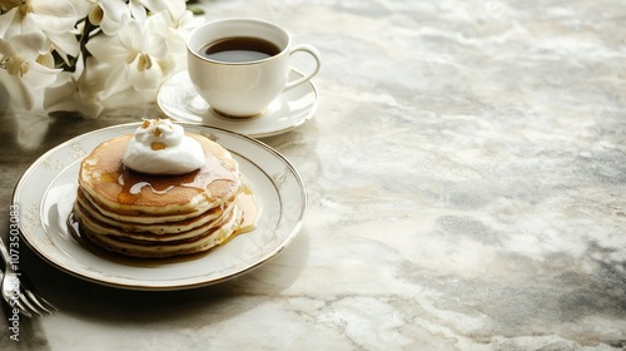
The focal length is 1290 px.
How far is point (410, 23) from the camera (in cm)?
145.4
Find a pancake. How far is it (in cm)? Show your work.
Location: (158, 203)
Opposite edges: (74, 203), (239, 204)
Apparent size = sqrt((239 - 74)**2 + (204 - 203)**2) = 165 px
Real size ~ 13.0 cm
Distance from the camera = focal length * real size / apparent size = 1290 * 13.0 / 165 = 101.6 cm
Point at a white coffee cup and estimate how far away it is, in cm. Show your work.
Location: (239, 72)
Opposite edges: (188, 65), (319, 65)
Apparent size = 319 - 188 = 131 px
Real size ~ 12.1 cm
Distance from the camera = focal length * real size / apparent size = 1290 * 12.1 / 131 = 119.2 cm
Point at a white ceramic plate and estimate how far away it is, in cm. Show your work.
Location: (183, 273)
Opposite edges: (20, 218), (303, 213)
Apparent size = sqrt((303 - 20)**2 + (218 - 213)**2) = 283 px
Real size ~ 23.0 cm
Distance from the camera = focal length * real size / apparent size = 1290 * 23.0 / 283 = 104.8 cm
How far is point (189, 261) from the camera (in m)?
1.01
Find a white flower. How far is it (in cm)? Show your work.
Location: (128, 59)
Opposite edges: (85, 67), (165, 52)
Apparent size = sqrt((165 - 85)**2 + (67 - 52)**2) = 81 px
Real size ~ 7.5 cm
Distance from the camera = focal length * real size / apparent size = 1290 * 7.5 / 81 = 119.4 cm
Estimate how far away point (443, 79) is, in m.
1.33
